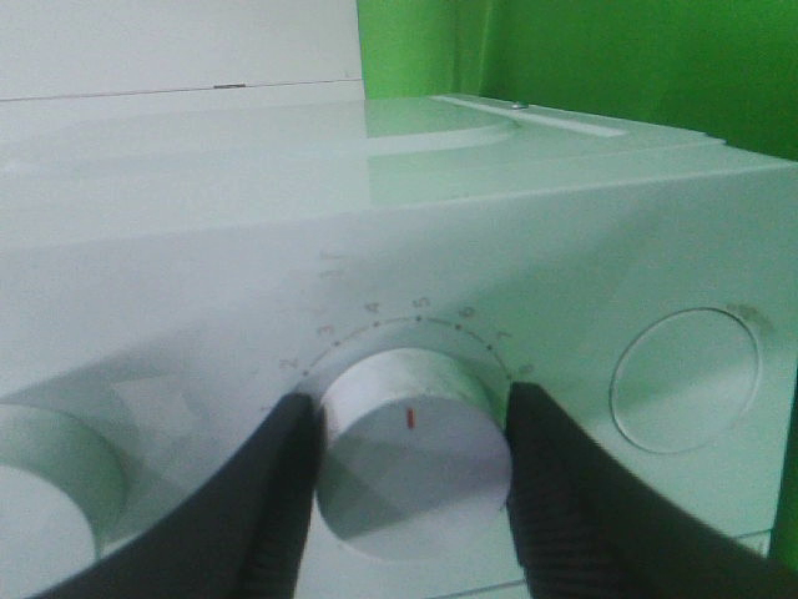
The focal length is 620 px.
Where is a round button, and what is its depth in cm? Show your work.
Pixel: (683, 382)
Edges: (626, 439), (746, 319)
Size in pixels = sqrt((746 - 626)^2 + (439 - 319)^2) = 170 px
Real size ≈ 3.4 cm
Depth = focal length * real size / size in pixels = 620 * 3.4 / 170 = 12.4 cm
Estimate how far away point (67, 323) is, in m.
0.106
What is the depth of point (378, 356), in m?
0.115
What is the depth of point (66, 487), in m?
0.102
